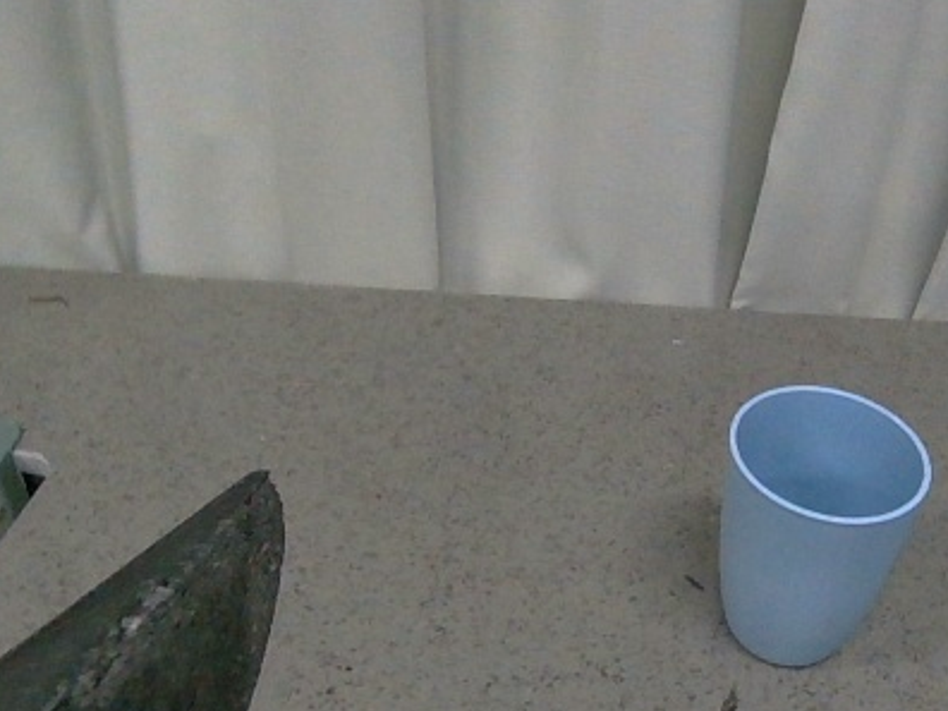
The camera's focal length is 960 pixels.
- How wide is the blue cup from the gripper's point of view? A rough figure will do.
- 7 cm
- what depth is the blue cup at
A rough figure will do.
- 34 cm
